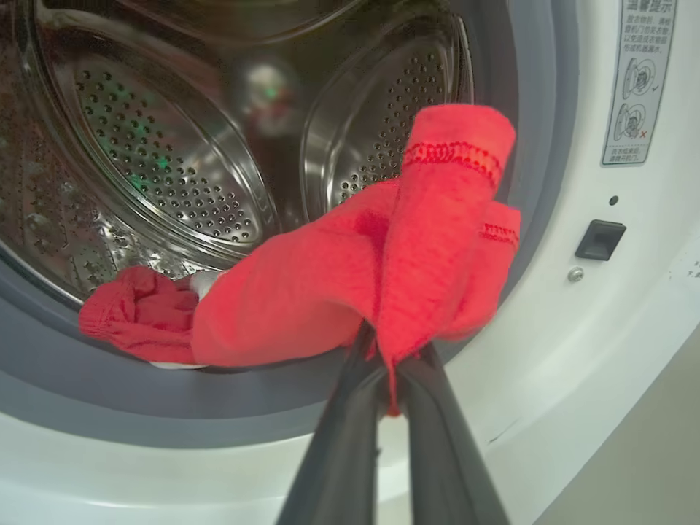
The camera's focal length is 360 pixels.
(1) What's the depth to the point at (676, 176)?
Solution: approx. 14.6 cm
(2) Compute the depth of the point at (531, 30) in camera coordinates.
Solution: approx. 11.4 cm
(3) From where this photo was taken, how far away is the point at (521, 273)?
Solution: approx. 17.7 cm
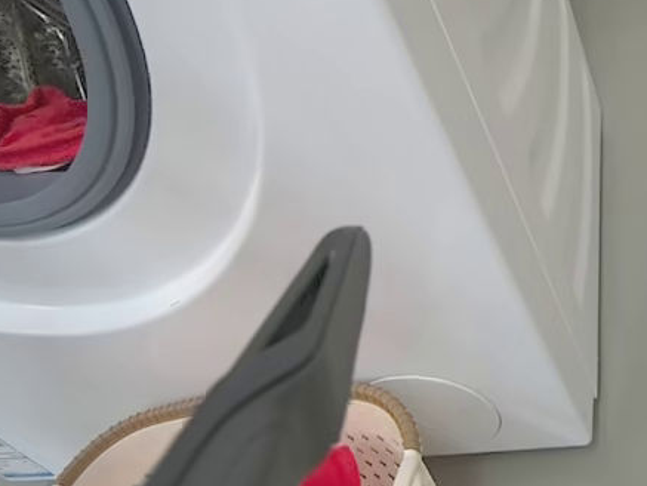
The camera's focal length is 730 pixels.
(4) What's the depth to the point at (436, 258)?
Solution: approx. 39.7 cm
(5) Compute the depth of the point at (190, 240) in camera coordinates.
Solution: approx. 46.4 cm
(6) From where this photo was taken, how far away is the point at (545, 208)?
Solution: approx. 45.9 cm
